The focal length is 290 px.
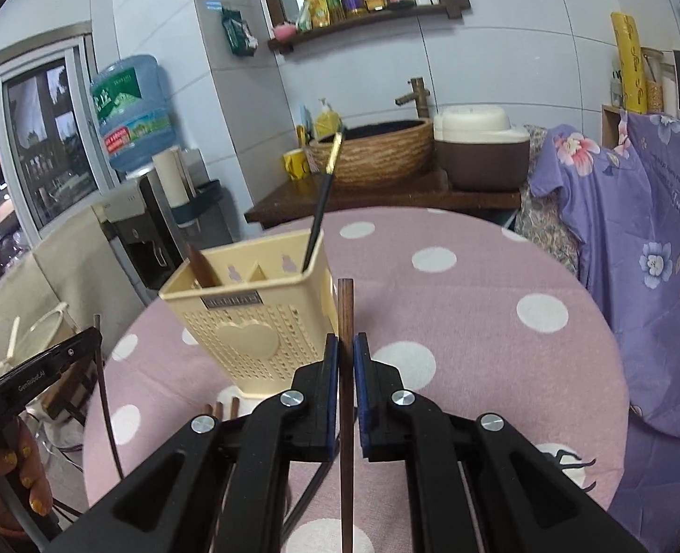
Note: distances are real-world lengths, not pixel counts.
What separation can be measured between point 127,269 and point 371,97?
1.16 meters

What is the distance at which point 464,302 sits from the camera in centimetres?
33.9

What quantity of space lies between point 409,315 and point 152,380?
1.245 feet

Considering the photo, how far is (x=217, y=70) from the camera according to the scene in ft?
2.22

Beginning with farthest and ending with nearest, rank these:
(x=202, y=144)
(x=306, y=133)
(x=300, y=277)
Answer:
(x=306, y=133)
(x=202, y=144)
(x=300, y=277)

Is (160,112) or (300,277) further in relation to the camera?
(160,112)

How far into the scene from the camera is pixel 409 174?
73.1cm

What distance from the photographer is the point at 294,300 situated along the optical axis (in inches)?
7.71

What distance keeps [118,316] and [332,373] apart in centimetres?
115.9

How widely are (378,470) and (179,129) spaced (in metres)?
1.10

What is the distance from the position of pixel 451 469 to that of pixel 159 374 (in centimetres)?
43.4

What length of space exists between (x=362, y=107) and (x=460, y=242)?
0.80 metres

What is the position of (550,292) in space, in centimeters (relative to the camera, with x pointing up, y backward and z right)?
(-2.4, -30.4, 27.4)

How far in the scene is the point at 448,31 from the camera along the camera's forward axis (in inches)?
26.64

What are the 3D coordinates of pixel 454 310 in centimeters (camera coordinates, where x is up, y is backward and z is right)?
(-4.3, -33.3, 14.0)

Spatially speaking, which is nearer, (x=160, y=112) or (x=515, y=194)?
(x=515, y=194)

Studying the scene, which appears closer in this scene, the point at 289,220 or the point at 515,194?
the point at 515,194

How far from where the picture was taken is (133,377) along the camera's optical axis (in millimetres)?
352

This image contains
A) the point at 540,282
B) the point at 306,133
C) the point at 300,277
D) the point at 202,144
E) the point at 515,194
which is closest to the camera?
the point at 300,277

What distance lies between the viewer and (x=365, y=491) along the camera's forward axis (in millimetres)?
188

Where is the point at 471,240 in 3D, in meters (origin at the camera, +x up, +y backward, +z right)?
(0.060, -0.447, 0.220)

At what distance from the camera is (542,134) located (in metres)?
0.60

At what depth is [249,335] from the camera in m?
0.22
